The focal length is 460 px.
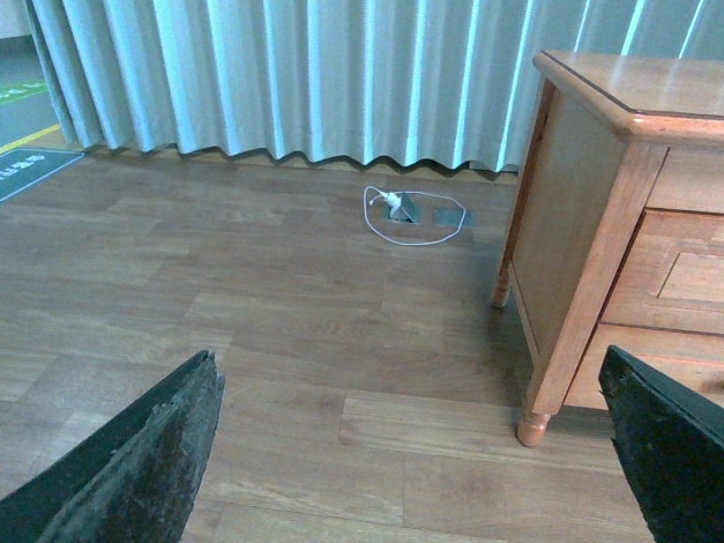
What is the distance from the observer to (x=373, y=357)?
0.887 meters

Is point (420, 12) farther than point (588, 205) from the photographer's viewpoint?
Yes

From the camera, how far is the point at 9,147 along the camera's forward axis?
1.748 m

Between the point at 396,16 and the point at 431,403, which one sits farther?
the point at 396,16

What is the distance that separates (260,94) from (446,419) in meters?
1.275

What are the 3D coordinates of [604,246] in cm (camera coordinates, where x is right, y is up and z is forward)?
(26.3, 2.7, 49.8)

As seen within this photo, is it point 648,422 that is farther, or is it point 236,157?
point 236,157

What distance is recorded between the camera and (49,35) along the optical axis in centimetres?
149.8

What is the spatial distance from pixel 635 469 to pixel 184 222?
1350 mm

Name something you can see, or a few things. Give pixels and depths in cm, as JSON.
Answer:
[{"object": "wood floor", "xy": [280, 328], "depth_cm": 94.7}, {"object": "curtain", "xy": [337, 74], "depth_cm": 151.9}]

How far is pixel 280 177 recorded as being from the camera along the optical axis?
159.5 cm

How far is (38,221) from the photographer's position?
1275 mm

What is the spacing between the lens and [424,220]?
4.509 ft

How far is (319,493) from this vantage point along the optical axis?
2.119ft

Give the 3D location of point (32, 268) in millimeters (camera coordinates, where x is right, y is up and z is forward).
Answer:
(-784, 7, 1084)

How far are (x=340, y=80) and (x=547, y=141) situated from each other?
984mm

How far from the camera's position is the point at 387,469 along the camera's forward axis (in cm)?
68.2

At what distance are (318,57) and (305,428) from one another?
1.194 metres
